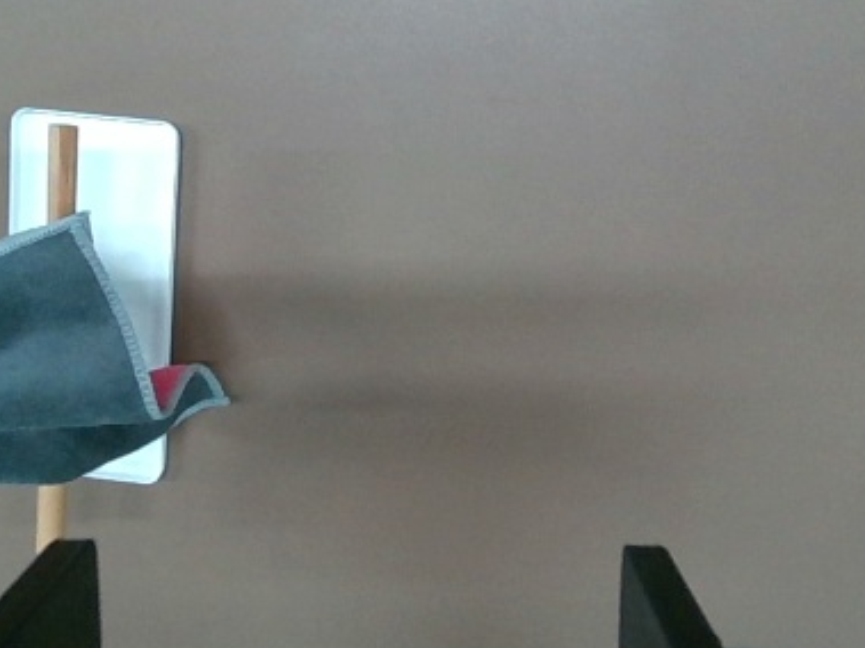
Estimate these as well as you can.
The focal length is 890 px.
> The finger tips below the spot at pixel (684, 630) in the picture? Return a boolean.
false
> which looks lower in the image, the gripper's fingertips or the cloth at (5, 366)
the gripper's fingertips
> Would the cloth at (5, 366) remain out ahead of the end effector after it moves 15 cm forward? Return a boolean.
true
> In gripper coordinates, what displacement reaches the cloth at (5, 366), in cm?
20 cm left; 3 cm down; 28 cm forward
